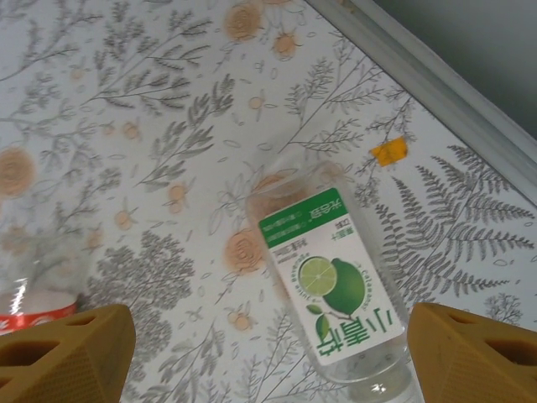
Operator: Which way, right or left, should a helper shove the bottle @ x=349, y=315, as seen by the camera, so the gap between it and the gripper shrinks?
Robot: left
Operator: Which way would a fan aimed from the orange-red label @ x=30, y=318 at the bottle @ x=349, y=315 push the air, right or left as seen by the camera?
Robot: right
Operator: Scanning the photo from its right edge to its left, does the centre come before or after the orange-red label @ x=30, y=318?
Robot: before
